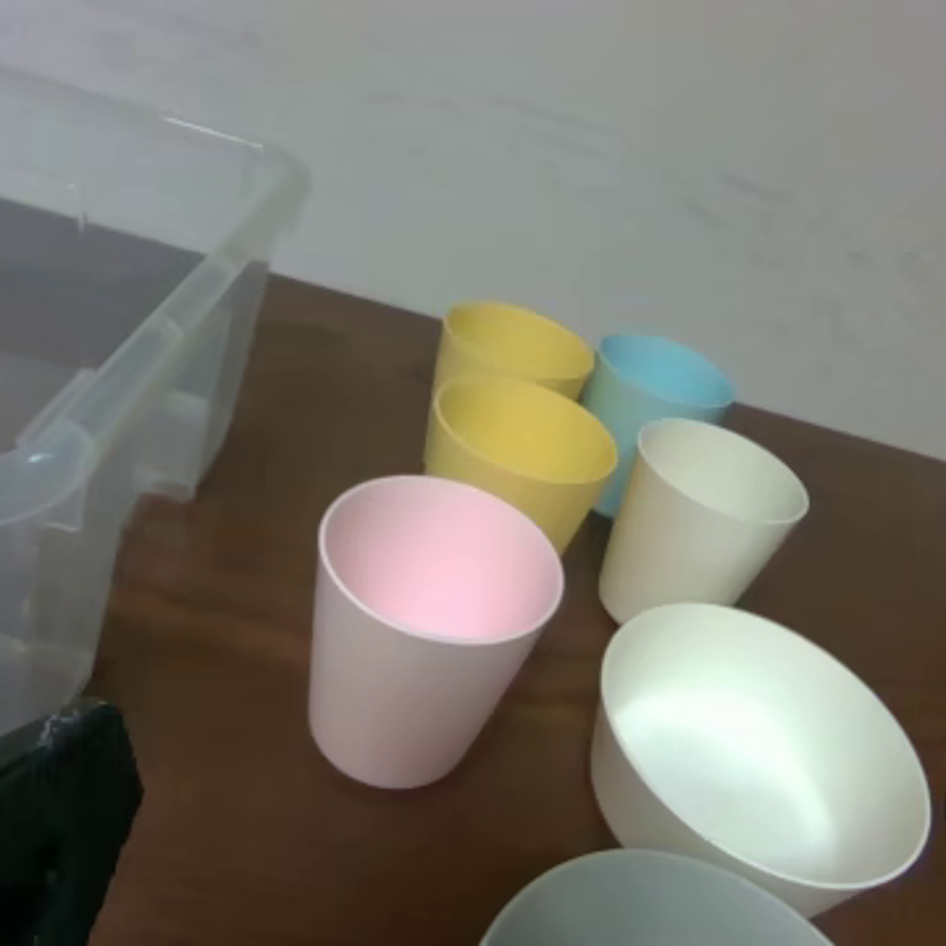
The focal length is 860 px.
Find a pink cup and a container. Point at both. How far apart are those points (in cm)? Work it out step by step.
Pink cup: pixel (440, 587), depth ≈ 30.5 cm
Container: pixel (755, 765), depth ≈ 34.0 cm
Gap across the image ≈ 14.4 cm
Depth gap = 34.0 - 30.5 = 3.5 cm
Total distance = sqrt(gap across the image^2 + depth gap^2) = sqrt(14.4^2 + 3.5^2) = 14.8 cm
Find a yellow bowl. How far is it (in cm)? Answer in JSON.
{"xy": [516, 442], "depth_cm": 37.1}
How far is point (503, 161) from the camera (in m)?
0.53
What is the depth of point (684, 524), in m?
0.34
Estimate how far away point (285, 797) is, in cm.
26.9
